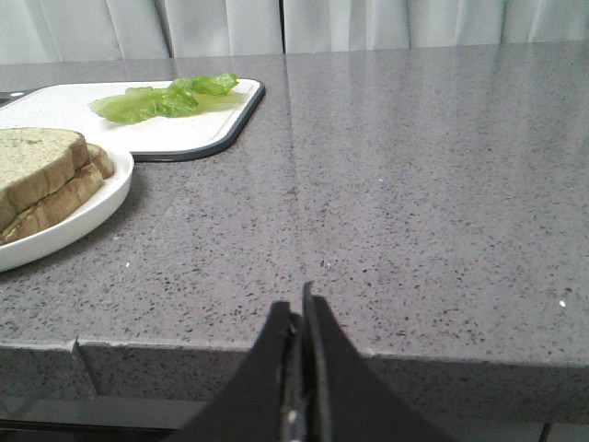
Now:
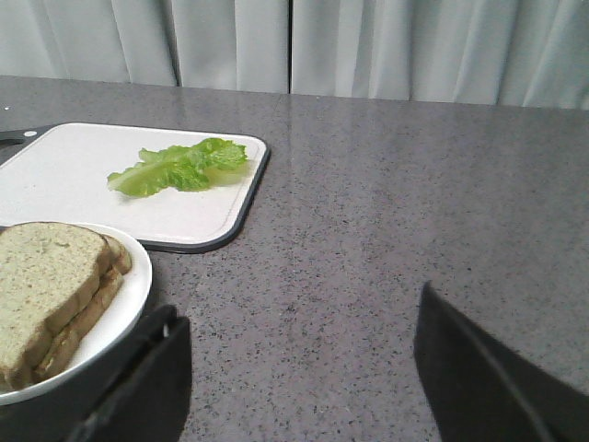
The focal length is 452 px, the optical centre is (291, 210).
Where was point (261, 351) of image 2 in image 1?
[258, 224]
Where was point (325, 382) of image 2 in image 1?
[332, 242]
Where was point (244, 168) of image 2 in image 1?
[237, 98]
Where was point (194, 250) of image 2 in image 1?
[183, 157]
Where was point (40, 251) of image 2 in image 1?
[9, 146]
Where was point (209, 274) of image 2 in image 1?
[199, 174]
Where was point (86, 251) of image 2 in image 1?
[59, 142]
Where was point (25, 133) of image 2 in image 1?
[11, 94]
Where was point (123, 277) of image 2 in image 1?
[105, 180]
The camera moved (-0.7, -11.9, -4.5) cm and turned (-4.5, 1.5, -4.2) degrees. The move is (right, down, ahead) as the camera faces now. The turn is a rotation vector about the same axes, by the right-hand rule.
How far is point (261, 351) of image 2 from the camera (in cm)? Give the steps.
Match in image 1: (258, 224)
Lens distortion: small
With the camera's turn undone = (258, 224) rotated by (4.5, -1.5, 4.2) degrees = (246, 186)
Shift in y = 186 - 351 = -165 px
Pixels from centre = 186 - 210 = -24 px
Depth = (focal length * move down - pixels from centre * move ahead) / shift = (452 * (-11.9) - (-24) * (-4.5)) / (-165) = (-5378.8 - 108) / (-165) = -5486.8 / (-165) = 33.3 cm
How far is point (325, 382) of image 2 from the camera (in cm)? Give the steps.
Match in image 1: (332, 242)
Lens distortion: small
With the camera's turn undone = (332, 242) rotated by (4.5, -1.5, 4.2) degrees = (319, 209)
Shift in y = 209 - 382 = -173 px
Pixels from centre = 209 - 210 = -1 px
Depth = (focal length * move down - pixels from centre * move ahead) / shift = (452 * (-11.9) - (-1) * (-4.5)) / (-173) = (-5378.8 - 4.5) / (-173) = -5383.3 / (-173) = 31.1 cm
